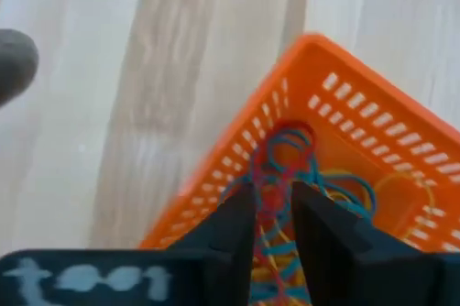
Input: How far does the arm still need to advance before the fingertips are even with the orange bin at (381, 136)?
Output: Roughly 35 millimetres.
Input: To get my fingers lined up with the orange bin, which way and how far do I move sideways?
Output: Right: 52 millimetres.
